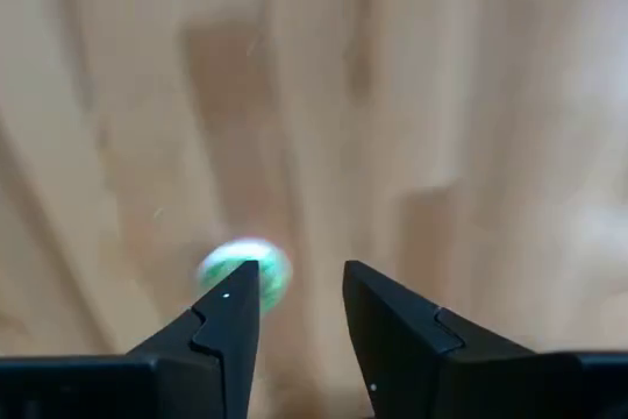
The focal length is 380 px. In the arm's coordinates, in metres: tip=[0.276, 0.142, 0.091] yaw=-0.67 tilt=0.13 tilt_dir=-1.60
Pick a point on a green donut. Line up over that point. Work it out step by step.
Green donut: pixel (271, 270)
Where the gripper would land: (274, 156)
Gap right in the picture ≈ -0.002 m
Gap up in the picture ≈ -0.075 m
Picture right, in the arm's axes = (cos(yaw), sin(yaw)) = (cos(-0.67), sin(-0.67)) = (0.784, -0.621)
Picture up, in the arm's axes = (-sin(yaw), cos(yaw)) = (0.621, 0.784)
Move = gap right * picture right + gap up * picture up = -0.002 * (0.784, -0.621) + (-0.075) * (0.621, 0.784) = (-0.048, -0.058) m
New position = tip + move = (0.276, 0.142) + (-0.048, -0.058) = (0.228, 0.084) m
Distance to move = sqrt((-0.048)^2 + (-0.058)^2) = 0.075 m
Lined up to begin with (within 0.02 m)? 0.075 >= 0.02, so no
